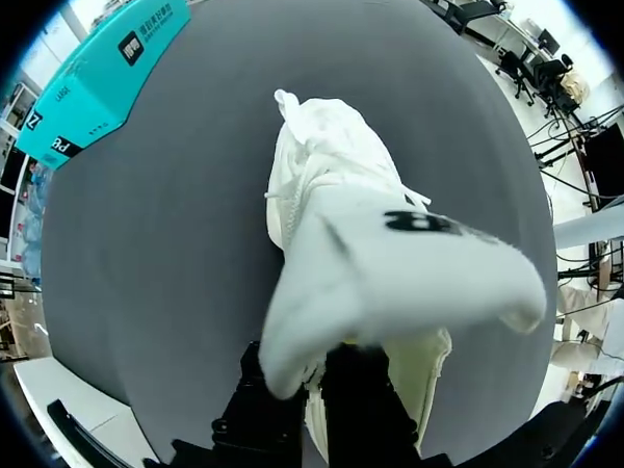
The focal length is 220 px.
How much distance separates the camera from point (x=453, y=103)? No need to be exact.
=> About 22 centimeters
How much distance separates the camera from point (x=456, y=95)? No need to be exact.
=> About 23 centimeters
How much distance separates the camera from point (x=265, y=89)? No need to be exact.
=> About 22 centimeters
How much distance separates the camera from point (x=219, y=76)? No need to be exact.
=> About 22 centimeters
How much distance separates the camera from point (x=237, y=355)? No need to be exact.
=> About 17 centimeters
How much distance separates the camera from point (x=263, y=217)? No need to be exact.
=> About 19 centimeters
